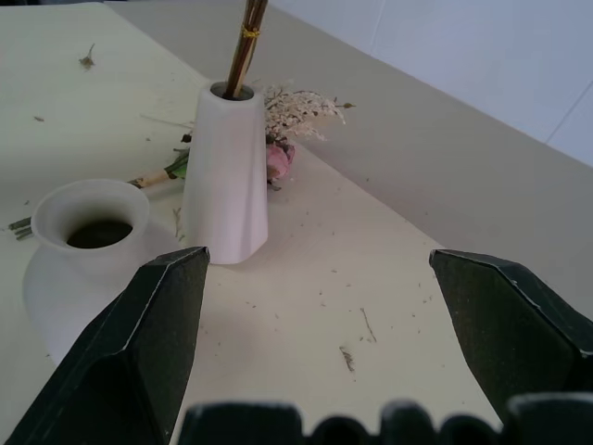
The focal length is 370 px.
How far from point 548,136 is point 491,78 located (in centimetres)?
13.7

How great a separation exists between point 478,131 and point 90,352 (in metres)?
0.72

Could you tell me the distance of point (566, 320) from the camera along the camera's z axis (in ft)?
0.20

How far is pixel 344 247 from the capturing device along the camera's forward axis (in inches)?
14.57

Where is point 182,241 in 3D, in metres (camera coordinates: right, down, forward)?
(-0.099, 0.019, 0.333)

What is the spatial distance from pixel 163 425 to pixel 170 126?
1.453 feet

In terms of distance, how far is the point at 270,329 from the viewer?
0.944 ft

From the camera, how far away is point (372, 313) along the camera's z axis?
12.51 inches

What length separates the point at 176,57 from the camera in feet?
2.02

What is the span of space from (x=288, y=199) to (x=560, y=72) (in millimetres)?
494

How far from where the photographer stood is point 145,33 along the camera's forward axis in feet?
2.19

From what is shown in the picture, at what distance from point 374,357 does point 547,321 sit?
243 mm

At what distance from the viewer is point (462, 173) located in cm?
52.7

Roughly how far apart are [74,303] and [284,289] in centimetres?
18.7

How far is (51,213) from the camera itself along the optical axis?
0.16m

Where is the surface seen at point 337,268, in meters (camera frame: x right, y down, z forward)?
(0.044, 0.045, 0.348)

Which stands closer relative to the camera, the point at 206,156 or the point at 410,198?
the point at 206,156

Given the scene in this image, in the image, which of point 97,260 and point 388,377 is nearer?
point 97,260

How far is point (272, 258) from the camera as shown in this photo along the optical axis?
1.120 feet

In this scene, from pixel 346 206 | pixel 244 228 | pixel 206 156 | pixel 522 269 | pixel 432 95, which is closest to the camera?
pixel 522 269

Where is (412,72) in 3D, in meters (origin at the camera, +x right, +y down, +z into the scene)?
(0.244, -0.298, 0.732)

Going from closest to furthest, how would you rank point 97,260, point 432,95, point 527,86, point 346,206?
point 97,260
point 346,206
point 527,86
point 432,95

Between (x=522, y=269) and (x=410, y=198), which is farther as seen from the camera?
(x=410, y=198)
